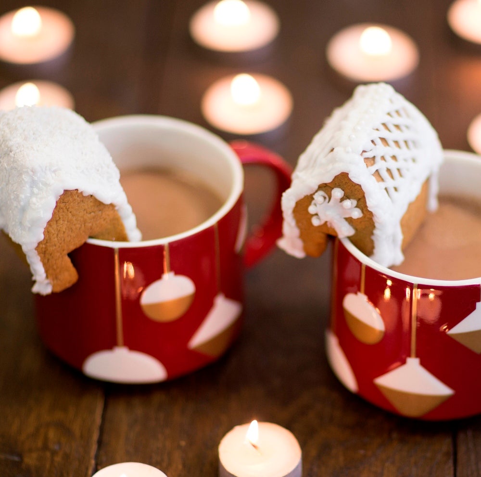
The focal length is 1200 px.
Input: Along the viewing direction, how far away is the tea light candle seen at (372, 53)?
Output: 56.0 cm
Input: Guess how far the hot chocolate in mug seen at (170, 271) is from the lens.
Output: 41.8 cm
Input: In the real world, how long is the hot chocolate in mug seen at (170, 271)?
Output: 9.7 cm
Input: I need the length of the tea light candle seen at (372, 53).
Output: 4.4 cm
